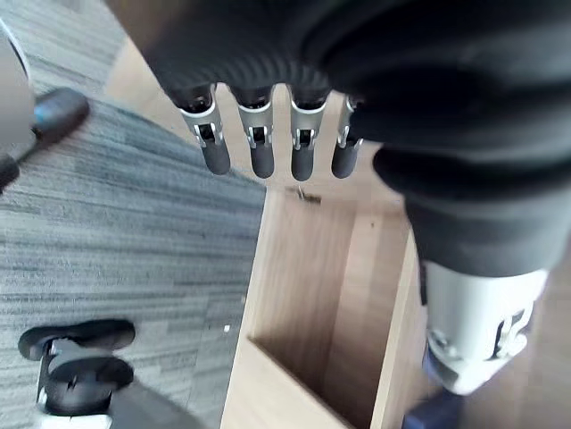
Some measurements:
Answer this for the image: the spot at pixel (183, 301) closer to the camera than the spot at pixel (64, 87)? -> No
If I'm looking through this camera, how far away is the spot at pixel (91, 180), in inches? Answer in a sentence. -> The spot at pixel (91, 180) lies at roughly 21.1 inches from the camera.
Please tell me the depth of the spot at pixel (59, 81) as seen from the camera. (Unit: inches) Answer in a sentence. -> The spot at pixel (59, 81) lies at roughly 19.2 inches from the camera.
